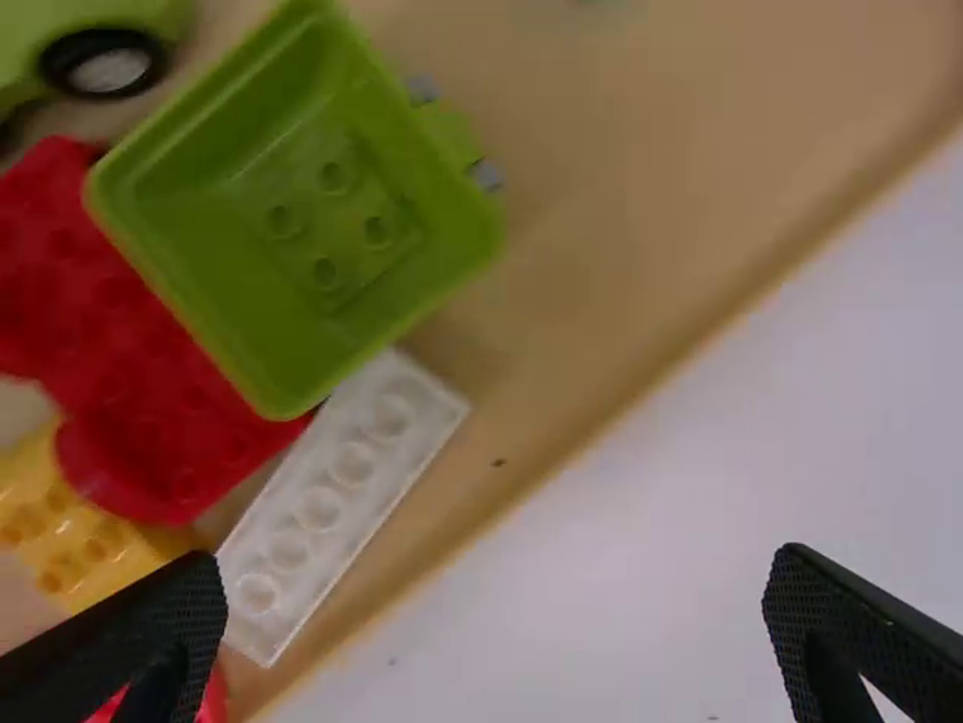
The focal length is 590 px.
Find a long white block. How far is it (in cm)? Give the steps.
Position in the image: (339, 488)
Edges: (276, 468), (369, 540)
Span in the image = sqrt((369 - 276)**2 + (540 - 468)**2) = 118 px
Physical span ~ 3.2 cm
Depth = focal length * physical span / span in the image = 590 * 3.2 / 118 = 16.0 cm
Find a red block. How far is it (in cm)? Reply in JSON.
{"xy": [167, 392], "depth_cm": 14.6}
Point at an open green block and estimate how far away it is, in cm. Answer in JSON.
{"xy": [303, 226], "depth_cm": 14.2}
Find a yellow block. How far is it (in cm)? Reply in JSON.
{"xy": [60, 533], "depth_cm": 15.6}
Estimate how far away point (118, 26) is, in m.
0.136
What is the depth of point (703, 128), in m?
0.158
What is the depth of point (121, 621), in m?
0.070
